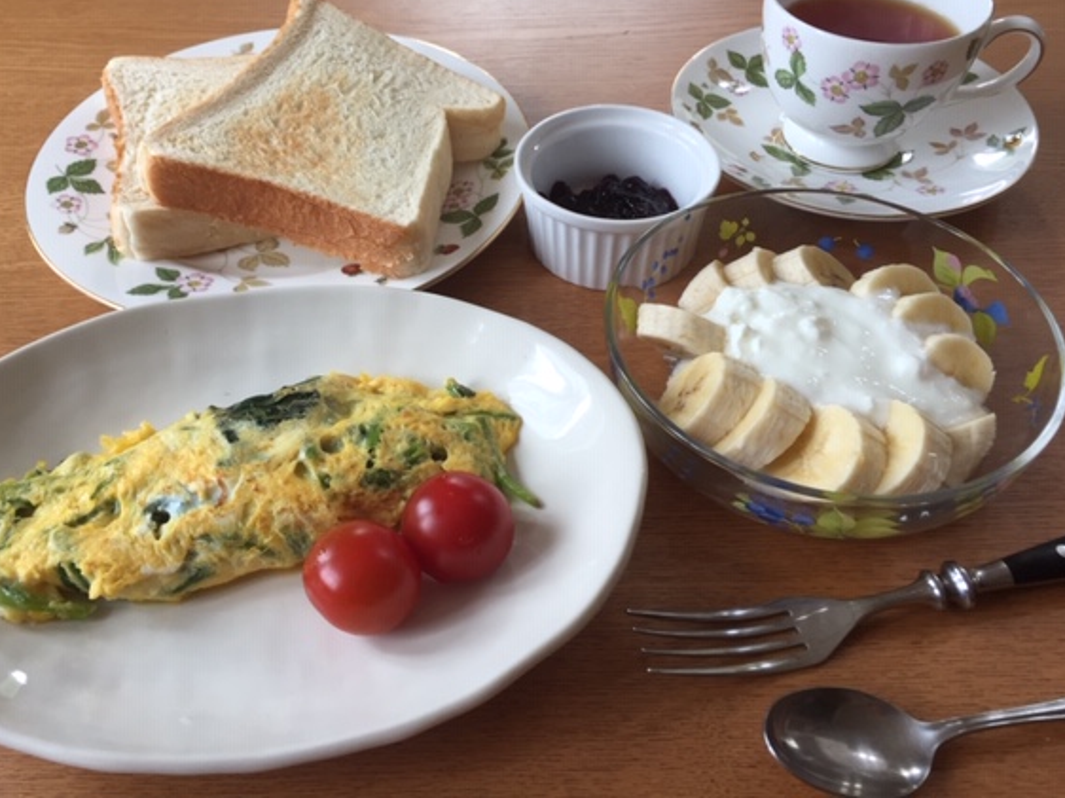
the saucer at [910, 181] measured length (cm)	14
lens-to-omelette at [220, 493] distance (cm)	49
physical length of the floral patterned plate at [243, 266] (cm)	18
